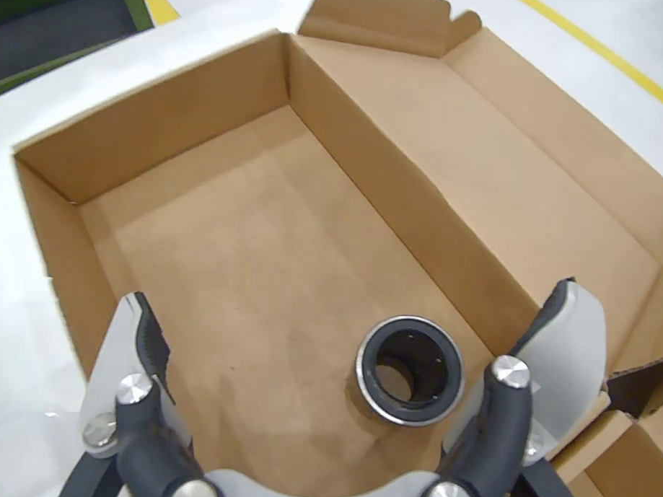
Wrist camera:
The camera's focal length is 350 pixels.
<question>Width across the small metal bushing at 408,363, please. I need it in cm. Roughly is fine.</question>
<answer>Probably around 5 cm.</answer>
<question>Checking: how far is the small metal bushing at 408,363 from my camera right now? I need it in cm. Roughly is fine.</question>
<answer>That's 20 cm.</answer>
